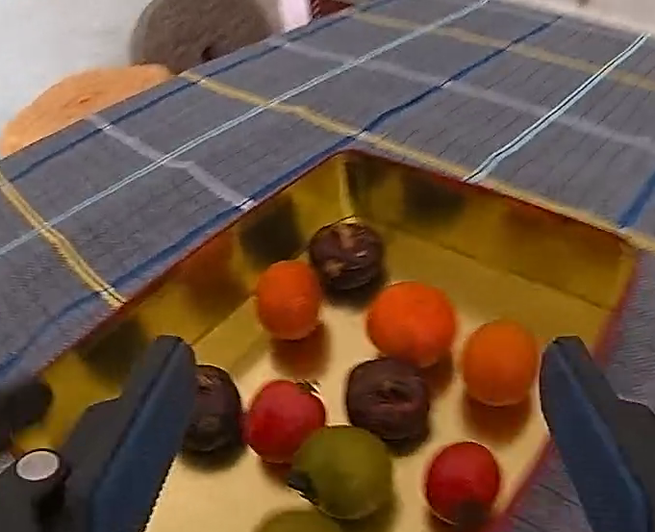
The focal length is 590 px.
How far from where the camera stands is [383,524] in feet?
0.69

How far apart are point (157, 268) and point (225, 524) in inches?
6.68

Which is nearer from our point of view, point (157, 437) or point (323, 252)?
point (157, 437)

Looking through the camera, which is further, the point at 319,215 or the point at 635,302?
the point at 319,215

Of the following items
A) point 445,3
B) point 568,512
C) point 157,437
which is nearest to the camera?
point 157,437

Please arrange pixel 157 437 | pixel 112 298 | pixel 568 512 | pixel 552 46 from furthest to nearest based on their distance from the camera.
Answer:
pixel 552 46
pixel 112 298
pixel 568 512
pixel 157 437

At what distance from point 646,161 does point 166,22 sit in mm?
1506

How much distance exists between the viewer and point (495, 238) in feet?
0.96

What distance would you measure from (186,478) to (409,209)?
181 mm

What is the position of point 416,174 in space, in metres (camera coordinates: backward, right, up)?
(-0.304, 0.047, 0.047)

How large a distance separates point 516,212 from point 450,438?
0.11 metres

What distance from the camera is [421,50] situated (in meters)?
0.54

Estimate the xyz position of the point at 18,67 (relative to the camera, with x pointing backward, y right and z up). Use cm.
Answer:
(-140.6, -86.4, 51.5)

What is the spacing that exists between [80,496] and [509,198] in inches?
9.55

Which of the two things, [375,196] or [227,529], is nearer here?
[227,529]

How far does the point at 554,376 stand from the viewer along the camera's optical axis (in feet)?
0.34

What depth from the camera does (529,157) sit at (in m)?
0.38

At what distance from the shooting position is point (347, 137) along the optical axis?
0.43 m

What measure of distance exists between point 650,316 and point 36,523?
11.02 inches

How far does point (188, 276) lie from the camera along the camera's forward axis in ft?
0.90

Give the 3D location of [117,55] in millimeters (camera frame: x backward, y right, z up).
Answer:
(-1581, -626, 600)

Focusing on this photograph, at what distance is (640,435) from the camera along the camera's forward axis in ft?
0.26

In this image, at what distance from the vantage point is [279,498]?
22.6cm
